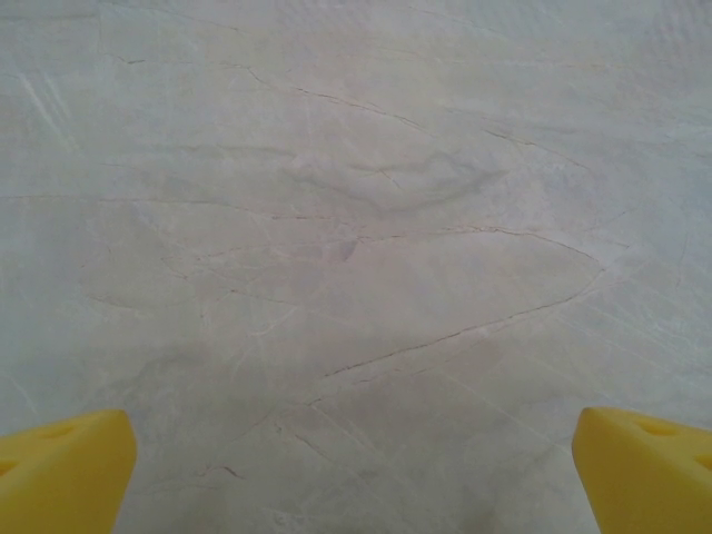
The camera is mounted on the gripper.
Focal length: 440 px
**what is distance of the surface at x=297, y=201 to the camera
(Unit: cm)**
18.8 cm.

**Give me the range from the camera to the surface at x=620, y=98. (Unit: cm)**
23.9 cm.

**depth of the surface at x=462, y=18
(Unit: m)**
0.285 m.

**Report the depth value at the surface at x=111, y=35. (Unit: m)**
0.261 m.

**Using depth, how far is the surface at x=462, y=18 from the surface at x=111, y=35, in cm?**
22.1 cm.

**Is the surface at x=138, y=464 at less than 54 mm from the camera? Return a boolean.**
False

